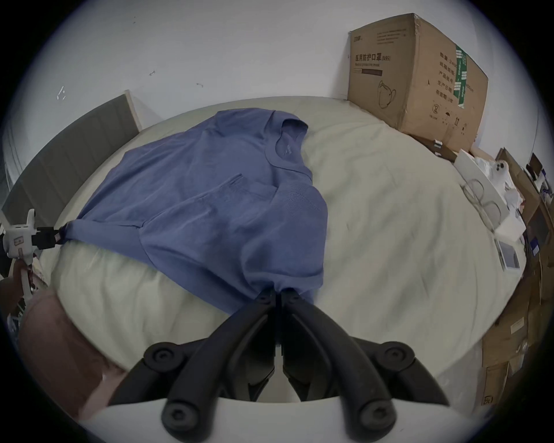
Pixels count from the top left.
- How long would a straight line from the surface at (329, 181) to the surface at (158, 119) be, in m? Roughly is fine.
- Roughly 1.33 metres.
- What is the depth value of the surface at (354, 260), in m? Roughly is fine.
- The camera is 0.15 metres from the surface at (354, 260).
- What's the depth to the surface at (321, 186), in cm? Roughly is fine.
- About 21 centimetres from the camera.
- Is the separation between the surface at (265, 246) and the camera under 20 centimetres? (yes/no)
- yes
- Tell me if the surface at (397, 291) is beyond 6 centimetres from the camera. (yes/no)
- yes
